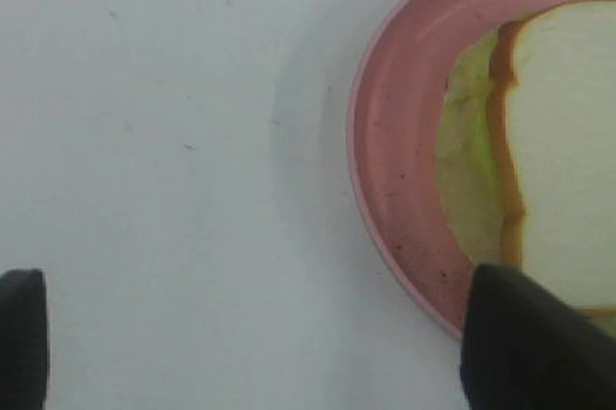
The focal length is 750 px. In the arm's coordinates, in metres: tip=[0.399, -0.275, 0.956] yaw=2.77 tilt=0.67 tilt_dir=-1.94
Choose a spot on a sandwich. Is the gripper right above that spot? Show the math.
Sandwich: at (606, 171)
Where the gripper would land: (245, 347)
Offset right in the image ≈ 0.144 m
Offset up in the image ≈ 0.067 m
Image right, in the arm's axes = (cos(yaw), sin(yaw)) = (cos(2.77), sin(2.77)) = (-0.932, 0.363)
Image up, in the arm's axes = (-sin(yaw), cos(yaw)) = (-0.363, -0.932)
Move = offset right · image right + offset up · image up = 0.144 · (-0.932, 0.363) + 0.067 · (-0.363, -0.932) = (-0.159, -0.010) m
Goal = tip + move = (0.399, -0.275) + (-0.159, -0.010) = (0.240, -0.285) m
Distance to move = √((-0.159)² + (-0.010)²) = 0.159 m
Lined up (within 0.02 m)? 0.159 ≥ 0.02, so no
